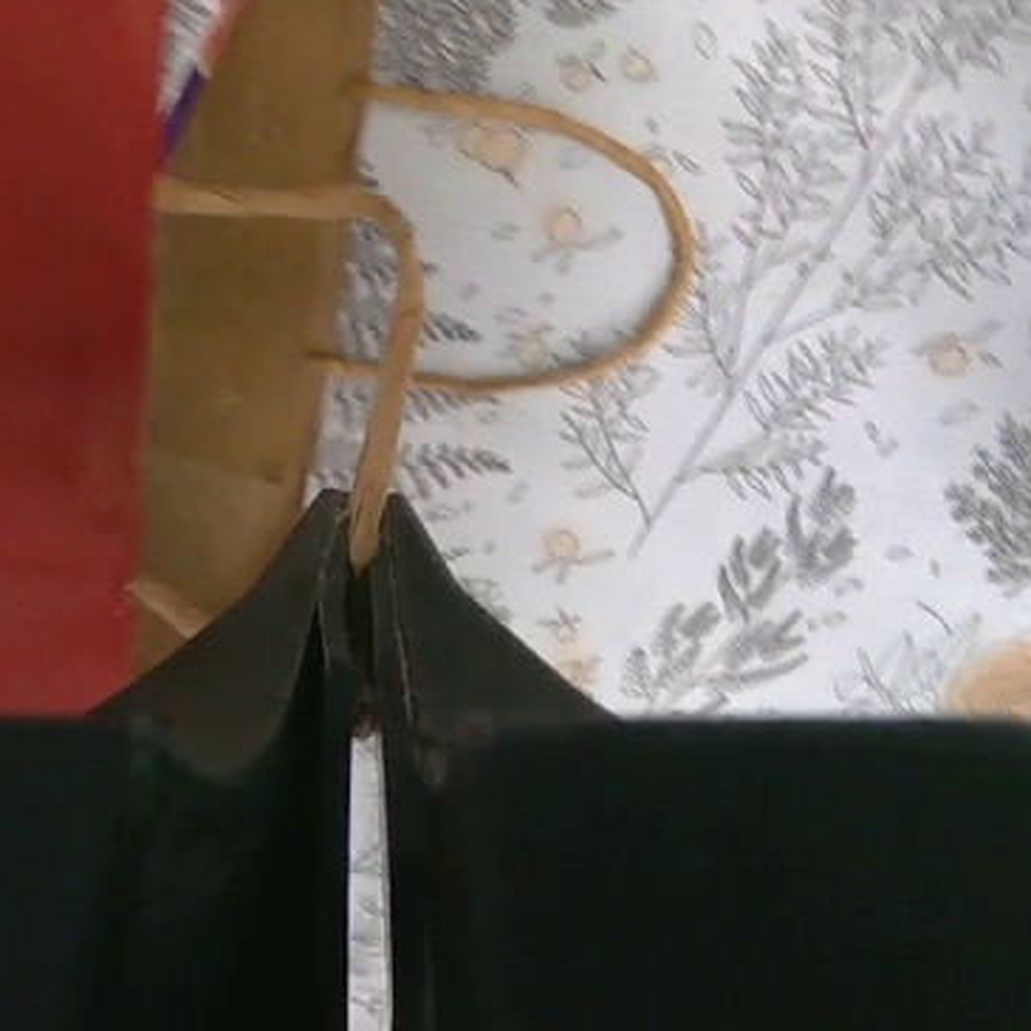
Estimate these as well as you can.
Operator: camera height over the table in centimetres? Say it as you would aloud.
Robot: Twenty-seven centimetres
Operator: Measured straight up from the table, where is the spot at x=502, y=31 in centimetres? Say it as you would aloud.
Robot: Zero centimetres
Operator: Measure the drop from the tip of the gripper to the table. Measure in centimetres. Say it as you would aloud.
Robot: Fourteen centimetres
